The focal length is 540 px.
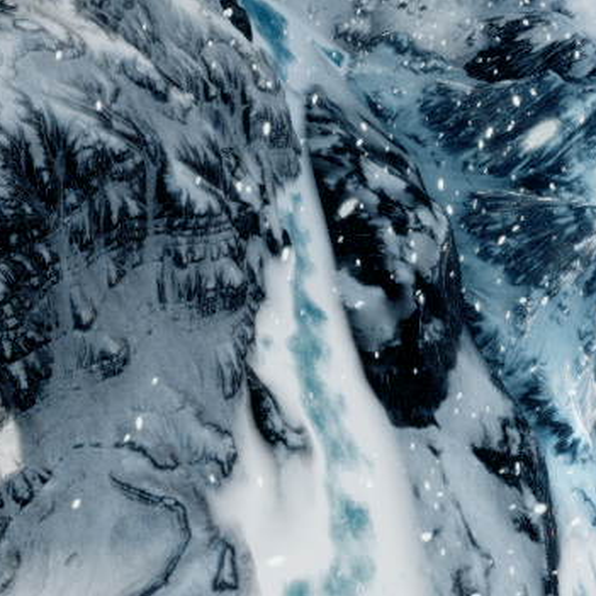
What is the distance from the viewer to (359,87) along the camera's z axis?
14457 millimetres

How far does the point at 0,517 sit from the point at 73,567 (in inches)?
29.1

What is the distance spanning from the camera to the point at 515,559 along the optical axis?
28.2 ft

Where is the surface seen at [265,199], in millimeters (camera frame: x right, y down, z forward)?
(-473, -1465, 8323)

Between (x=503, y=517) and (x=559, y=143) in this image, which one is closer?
(x=503, y=517)

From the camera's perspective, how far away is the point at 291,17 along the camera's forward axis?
13.9 metres

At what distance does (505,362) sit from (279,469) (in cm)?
764

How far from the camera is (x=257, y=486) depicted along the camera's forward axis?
242 inches

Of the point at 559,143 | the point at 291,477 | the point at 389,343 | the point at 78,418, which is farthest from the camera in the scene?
the point at 559,143

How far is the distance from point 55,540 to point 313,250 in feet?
20.6

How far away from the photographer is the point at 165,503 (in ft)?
16.3

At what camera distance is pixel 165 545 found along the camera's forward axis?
16.0ft

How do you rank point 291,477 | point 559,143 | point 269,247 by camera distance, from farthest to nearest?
point 559,143
point 269,247
point 291,477

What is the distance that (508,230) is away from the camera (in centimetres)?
1334

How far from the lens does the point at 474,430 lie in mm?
9423

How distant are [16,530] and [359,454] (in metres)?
4.84

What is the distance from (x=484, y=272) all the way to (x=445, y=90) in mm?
5555

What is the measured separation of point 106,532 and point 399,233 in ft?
24.2

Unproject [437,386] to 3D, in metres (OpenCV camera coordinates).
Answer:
(2.40, 1.53, 9.17)

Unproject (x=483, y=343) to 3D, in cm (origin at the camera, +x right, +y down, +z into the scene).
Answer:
(412, 105, 1189)

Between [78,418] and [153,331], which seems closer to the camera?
[78,418]

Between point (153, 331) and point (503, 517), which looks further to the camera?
point (503, 517)

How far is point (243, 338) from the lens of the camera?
6690 millimetres
